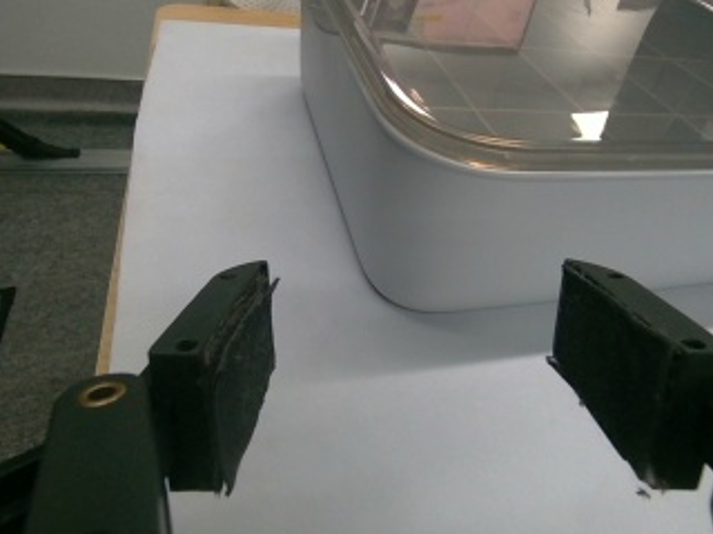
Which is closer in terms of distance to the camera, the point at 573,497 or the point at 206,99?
the point at 573,497

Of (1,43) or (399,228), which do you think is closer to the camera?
(399,228)

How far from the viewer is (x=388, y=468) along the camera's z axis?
15.5cm

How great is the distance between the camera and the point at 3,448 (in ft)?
2.407

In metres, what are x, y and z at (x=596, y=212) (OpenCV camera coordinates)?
(0.087, -0.020, 0.173)

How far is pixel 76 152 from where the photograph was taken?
1.219 metres

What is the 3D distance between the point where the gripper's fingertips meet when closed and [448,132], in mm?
66

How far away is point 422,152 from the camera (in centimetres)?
14.8

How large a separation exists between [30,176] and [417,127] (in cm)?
129.3

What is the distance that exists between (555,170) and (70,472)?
0.149 m

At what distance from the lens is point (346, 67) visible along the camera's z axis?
0.191 meters

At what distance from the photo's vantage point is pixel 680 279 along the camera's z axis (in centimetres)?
22.9

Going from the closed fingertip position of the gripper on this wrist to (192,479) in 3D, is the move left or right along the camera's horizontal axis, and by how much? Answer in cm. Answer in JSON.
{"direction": "left", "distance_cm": 3.7}

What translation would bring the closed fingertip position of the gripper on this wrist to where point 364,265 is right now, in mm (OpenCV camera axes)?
(-9, -7, 93)

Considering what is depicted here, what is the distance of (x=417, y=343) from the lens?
0.193 metres

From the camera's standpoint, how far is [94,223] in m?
1.087

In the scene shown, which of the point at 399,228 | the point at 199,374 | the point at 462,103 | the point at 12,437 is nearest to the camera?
the point at 199,374

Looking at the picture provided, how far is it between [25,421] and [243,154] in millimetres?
744

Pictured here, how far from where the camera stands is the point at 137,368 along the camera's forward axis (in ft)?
0.553

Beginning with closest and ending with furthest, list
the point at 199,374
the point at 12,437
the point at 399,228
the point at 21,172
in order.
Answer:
the point at 199,374, the point at 399,228, the point at 12,437, the point at 21,172

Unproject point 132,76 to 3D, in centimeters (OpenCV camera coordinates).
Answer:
(-63.0, -53.7, 136.0)

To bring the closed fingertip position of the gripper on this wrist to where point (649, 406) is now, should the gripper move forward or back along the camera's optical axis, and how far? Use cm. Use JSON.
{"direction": "back", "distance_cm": 3.9}

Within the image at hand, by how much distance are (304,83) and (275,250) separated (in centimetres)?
13.7

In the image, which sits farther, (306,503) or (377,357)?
(377,357)

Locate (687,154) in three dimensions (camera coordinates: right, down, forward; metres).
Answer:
(0.119, -0.040, 0.170)

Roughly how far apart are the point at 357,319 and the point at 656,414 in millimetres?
134

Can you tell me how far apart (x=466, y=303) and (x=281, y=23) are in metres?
0.381
